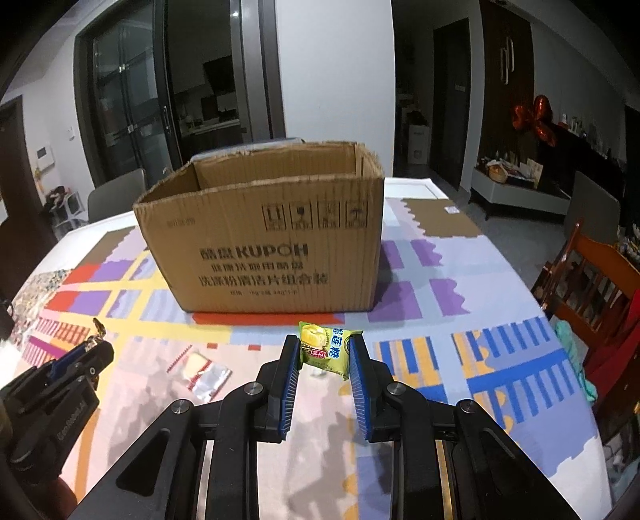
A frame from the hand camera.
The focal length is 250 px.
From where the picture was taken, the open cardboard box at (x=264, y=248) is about 20.2 cm away.
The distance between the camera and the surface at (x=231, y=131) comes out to 264.3 cm.
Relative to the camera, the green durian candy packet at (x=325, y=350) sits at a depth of 11.1 cm.
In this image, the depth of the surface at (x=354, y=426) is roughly 17.1 cm.
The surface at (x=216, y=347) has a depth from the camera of 23.4 cm.
